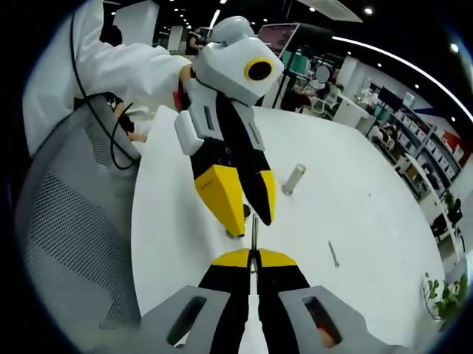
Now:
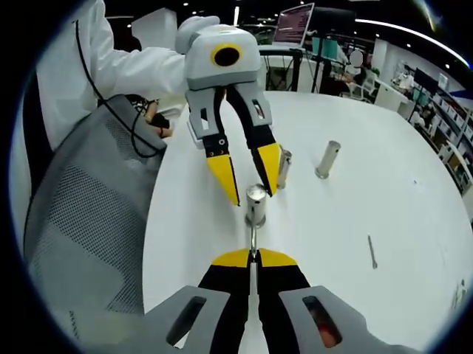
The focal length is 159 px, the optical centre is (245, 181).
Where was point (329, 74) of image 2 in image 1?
[293, 86]
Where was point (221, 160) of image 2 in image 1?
moved
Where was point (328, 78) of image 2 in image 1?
[290, 91]
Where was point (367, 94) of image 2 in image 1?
[328, 108]
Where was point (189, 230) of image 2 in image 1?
[175, 245]
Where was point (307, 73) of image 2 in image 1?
[274, 86]
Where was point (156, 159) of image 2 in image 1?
[132, 171]
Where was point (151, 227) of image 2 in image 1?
[136, 243]
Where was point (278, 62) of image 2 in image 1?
hidden
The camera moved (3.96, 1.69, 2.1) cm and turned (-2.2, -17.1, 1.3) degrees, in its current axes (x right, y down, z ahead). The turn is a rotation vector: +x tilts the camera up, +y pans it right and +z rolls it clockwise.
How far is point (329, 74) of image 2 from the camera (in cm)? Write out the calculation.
Same point in image 1: (293, 86)
Lens distortion: too large to triangulate
Depth ≈ 158.0 cm
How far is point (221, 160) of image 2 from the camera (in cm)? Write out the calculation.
Same point in image 1: it moved, so can't triangulate
Depth ≈ 13.6 cm
